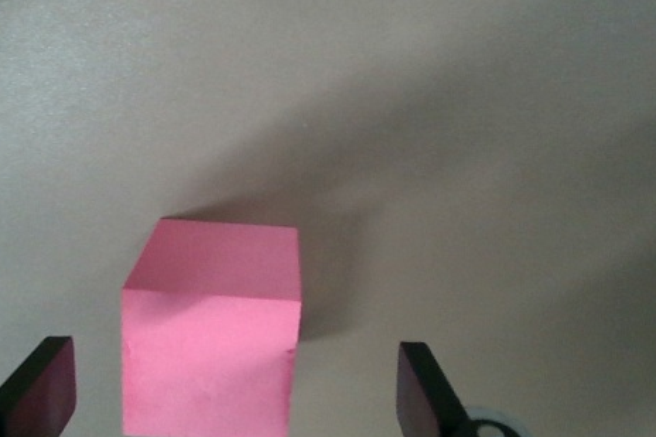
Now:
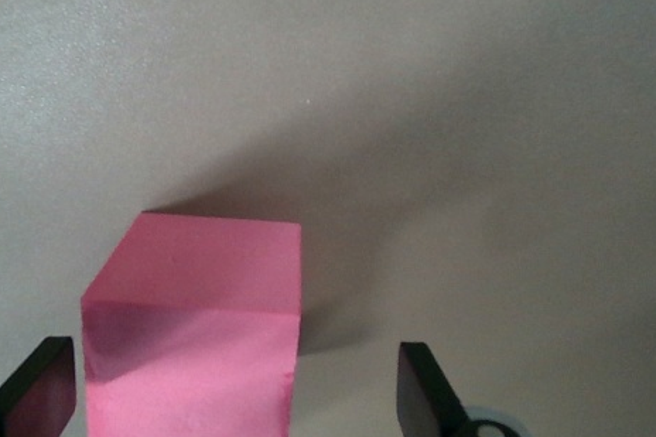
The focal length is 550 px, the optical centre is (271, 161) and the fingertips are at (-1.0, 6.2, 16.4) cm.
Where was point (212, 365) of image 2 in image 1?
[227, 345]
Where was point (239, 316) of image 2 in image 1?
[249, 304]
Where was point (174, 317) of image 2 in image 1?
[194, 306]
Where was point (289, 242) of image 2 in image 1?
[288, 243]
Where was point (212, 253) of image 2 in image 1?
[224, 253]
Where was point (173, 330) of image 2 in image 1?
[193, 316]
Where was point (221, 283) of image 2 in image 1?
[232, 277]
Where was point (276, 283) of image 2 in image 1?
[279, 276]
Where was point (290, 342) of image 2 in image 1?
[292, 324]
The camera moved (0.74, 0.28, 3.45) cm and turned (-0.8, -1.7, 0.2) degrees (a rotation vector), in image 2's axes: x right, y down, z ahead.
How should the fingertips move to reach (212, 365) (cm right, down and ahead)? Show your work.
In image 1: (227, 345)
Lens distortion: small
With the camera's turn undone = (227, 345) rotated by (0.8, 1.7, -0.2) degrees = (244, 336)
Disparity in x = 244 - 212 = 32 px
Pixels from centre = 244 - 271 = -27 px
Depth = (focal length * move right - pixels from centre * move ahead) / disparity = (550 * 0.74 - (-27) * 3.45) / 32 = (407 - (-93.15)) / 32 = 500.15 / 32 = 15.6 cm
Right of the camera = (x - centre x) * depth / focal length = (212 - 271) * 15.6 / 550 = -1.7 cm
Down from the camera = (y - centre y) * depth / focal length = (365 - 161) * 15.6 / 550 = 5.8 cm
Offset = (right, down, depth) - fingertips = (-1.7, 5.8, 15.6) - (-1.0, 6.2, 16.4) = (-0.7, -0.4, -0.8) cm
Between the fingers? yes
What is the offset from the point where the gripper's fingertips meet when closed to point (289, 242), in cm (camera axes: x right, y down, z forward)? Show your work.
In image 1: (288, 243)
Lens distortion: small
With the camera's turn undone = (288, 243) rotated by (0.8, 1.7, -0.2) degrees = (305, 235)
Disparity in x = 305 - 289 = 16 px
Pixels from centre = 305 - 271 = 34 px
Depth = (focal length * move right - pixels from centre * move ahead) / disparity = (550 * 0.74 - 34 * 3.45) / 16 = (407 - 117.3) / 16 = 289.7 / 16 = 18.1 cm
Right of the camera = (x - centre x) * depth / focal length = (289 - 271) * 18.1 / 550 = 0.6 cm
Down from the camera = (y - centre y) * depth / focal length = (242 - 161) * 18.1 / 550 = 2.7 cm
Offset = (right, down, depth) - fingertips = (0.6, 2.7, 18.1) - (-1.0, 6.2, 16.4) = (1.6, -3.5, 1.7) cm
Between the fingers? no
